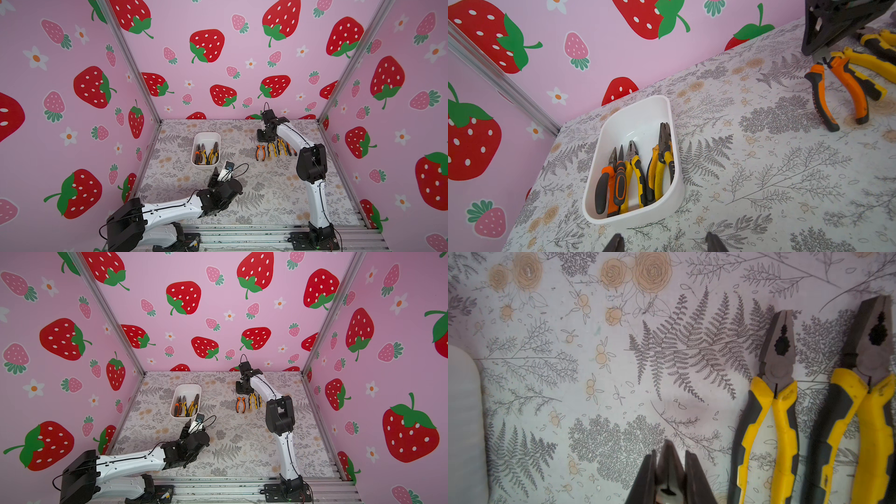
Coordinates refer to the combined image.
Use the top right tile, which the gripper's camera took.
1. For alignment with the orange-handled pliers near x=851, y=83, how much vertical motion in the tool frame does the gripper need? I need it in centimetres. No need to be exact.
4 cm up
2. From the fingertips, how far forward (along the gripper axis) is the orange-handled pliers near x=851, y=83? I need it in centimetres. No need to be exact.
17 cm
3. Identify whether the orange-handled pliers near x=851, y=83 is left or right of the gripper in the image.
right
